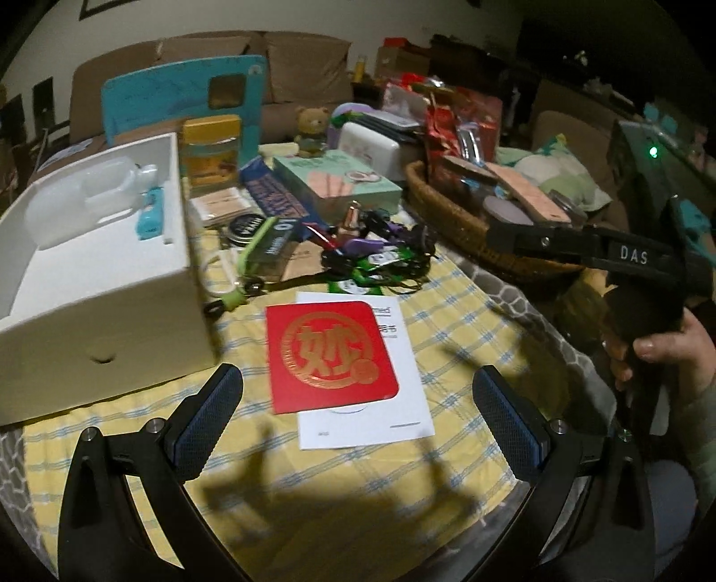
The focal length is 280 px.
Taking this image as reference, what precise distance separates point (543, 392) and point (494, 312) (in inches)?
4.36

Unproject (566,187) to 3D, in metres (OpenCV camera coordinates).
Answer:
(0.881, -0.423, 0.851)

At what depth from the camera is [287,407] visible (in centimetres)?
17.7

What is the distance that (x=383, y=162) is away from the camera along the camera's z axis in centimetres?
45.8

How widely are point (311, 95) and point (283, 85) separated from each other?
0.180 meters

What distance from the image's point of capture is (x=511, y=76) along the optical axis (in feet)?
6.257

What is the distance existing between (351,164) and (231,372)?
16.71 inches

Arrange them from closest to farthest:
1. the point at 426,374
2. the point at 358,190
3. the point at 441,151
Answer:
the point at 426,374
the point at 358,190
the point at 441,151

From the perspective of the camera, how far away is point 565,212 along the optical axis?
0.342 m

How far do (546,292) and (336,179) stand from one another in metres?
0.353

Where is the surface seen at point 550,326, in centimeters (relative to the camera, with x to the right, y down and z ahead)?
(25.3, 4.9, 29.4)

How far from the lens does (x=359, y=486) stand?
0.477 ft

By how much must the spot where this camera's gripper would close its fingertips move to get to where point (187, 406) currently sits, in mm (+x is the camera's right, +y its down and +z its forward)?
(-56, 4, -57)

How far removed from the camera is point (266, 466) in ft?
0.479

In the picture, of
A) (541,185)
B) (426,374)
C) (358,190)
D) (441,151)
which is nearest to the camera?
(426,374)

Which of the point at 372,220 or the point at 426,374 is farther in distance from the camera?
the point at 372,220

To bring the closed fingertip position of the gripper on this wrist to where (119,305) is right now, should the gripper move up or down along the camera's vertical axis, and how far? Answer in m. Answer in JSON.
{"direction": "up", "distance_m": 0.025}

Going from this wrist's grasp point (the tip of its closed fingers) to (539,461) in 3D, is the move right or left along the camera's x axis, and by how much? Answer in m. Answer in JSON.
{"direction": "right", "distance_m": 0.052}

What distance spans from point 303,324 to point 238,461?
12.5cm

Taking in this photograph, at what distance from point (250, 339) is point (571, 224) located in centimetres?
44.0

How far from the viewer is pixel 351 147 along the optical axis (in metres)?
0.509

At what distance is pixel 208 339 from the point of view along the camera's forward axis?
171 mm

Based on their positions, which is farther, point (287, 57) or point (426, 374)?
point (287, 57)

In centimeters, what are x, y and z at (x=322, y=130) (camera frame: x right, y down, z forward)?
(-5.7, -26.9, 41.5)

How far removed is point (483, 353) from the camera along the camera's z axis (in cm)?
24.4

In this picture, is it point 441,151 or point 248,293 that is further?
point 441,151

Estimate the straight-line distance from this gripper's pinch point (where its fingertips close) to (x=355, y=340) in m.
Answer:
0.099
